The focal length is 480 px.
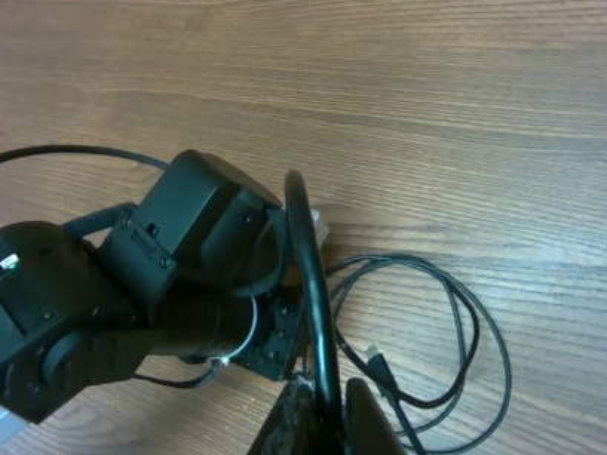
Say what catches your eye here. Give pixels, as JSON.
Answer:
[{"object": "cable", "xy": [313, 329]}]

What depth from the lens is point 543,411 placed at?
363 millimetres

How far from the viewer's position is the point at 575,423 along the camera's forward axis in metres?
0.35

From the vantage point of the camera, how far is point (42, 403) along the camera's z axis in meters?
0.23

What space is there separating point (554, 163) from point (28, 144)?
26.02 inches

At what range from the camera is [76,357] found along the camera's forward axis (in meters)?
0.23

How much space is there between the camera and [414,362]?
0.41 metres

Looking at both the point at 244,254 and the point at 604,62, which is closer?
the point at 244,254

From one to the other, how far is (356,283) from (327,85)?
0.21m

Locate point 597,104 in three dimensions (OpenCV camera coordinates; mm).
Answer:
(253, -106, 393)

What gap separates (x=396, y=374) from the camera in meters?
0.42

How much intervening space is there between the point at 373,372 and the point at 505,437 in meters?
0.12

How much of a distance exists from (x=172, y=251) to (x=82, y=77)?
0.52 metres

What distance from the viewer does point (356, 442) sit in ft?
0.22

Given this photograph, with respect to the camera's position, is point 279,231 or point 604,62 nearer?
point 279,231

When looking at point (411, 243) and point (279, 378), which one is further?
point (411, 243)

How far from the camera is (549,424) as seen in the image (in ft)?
1.18

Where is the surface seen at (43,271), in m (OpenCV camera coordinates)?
(-0.120, 0.021, 0.232)
